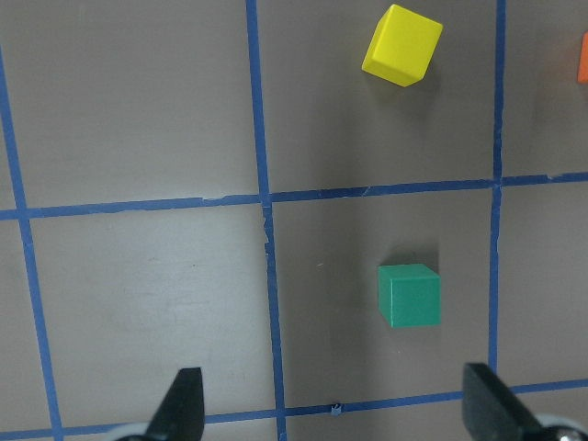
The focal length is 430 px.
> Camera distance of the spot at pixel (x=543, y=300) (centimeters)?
Around 46.9 centimeters.
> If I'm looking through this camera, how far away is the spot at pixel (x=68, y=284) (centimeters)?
I'd say 43.3 centimeters.
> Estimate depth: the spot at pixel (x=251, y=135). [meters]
Close to 0.421 meters.
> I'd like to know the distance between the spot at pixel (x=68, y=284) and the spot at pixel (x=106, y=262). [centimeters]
4.5 centimeters
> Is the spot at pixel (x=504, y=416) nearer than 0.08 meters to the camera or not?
No.
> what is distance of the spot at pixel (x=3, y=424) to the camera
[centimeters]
45.3 centimeters, roughly.
